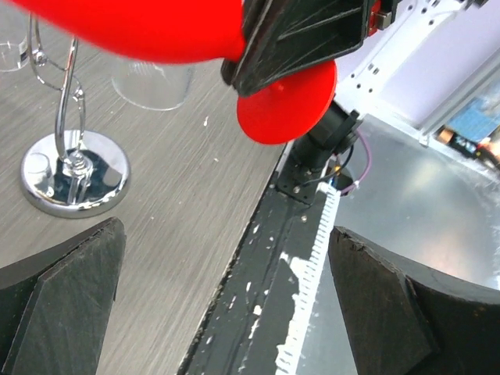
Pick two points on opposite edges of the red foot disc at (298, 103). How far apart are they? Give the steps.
True size ≈ 6.5 cm
Opposite edges: (242, 129), (334, 88)
Size in pixels = √((334 - 242)² + (129 - 88)²) = 101 px
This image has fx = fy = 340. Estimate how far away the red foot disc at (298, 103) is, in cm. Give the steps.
Distance from the camera = focal length × true size / size in pixels = 340 × 6.5 / 101 = 21.9 cm
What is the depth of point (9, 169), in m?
0.465
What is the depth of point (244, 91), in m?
0.191
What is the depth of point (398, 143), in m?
0.770
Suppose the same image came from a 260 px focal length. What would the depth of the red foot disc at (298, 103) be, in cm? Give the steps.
Distance from the camera = focal length × true size / size in pixels = 260 × 6.5 / 101 = 16.7 cm
